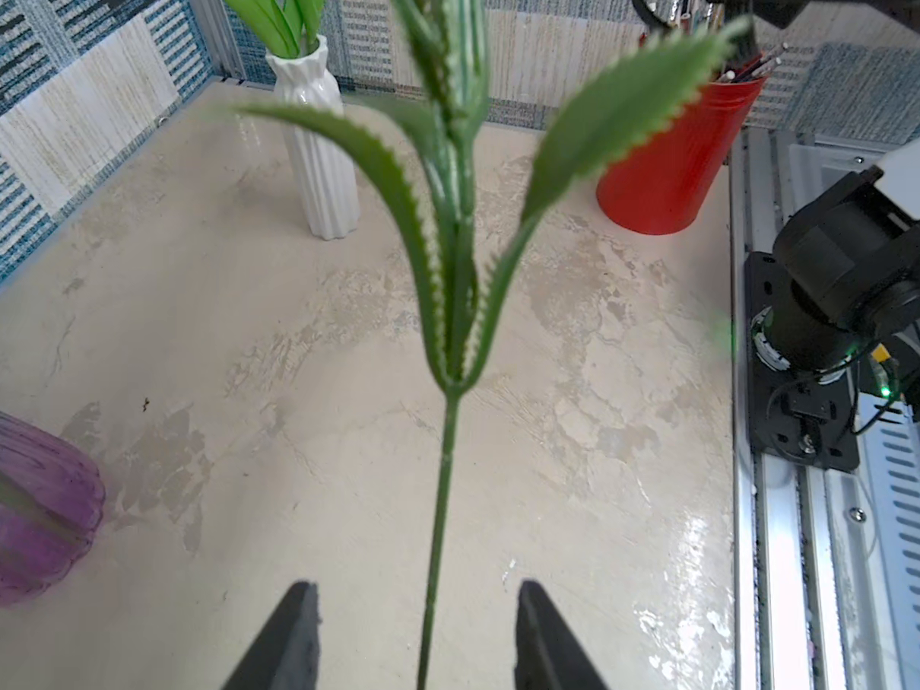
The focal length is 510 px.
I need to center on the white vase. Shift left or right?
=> Left.
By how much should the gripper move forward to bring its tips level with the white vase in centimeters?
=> Approximately 40.0 cm.
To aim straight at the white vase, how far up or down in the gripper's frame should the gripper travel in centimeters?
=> 6.2 cm up.
